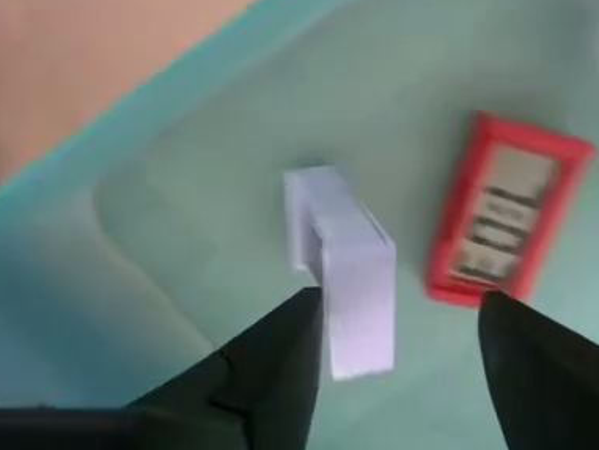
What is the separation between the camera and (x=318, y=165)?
0.168 meters

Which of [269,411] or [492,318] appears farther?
[492,318]

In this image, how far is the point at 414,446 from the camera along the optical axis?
21.4 cm

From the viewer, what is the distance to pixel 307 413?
0.090 m

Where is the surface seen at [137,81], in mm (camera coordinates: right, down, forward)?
(-49, -44, 160)

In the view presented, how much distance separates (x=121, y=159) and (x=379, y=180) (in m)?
0.083

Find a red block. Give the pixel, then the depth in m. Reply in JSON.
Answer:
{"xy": [505, 228], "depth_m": 0.160}

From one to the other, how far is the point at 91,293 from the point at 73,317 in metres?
0.010

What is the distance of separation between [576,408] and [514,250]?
0.106 m

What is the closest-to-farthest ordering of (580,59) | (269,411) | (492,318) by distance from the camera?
(269,411) → (492,318) → (580,59)

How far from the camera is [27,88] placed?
0.531 feet

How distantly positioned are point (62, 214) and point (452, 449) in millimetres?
180

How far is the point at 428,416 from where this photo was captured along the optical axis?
0.208 metres

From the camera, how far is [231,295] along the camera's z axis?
0.187m

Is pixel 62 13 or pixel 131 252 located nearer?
pixel 62 13

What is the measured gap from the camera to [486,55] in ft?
0.499

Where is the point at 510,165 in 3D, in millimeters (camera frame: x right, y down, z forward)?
(66, -18, 152)

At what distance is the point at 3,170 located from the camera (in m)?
0.173
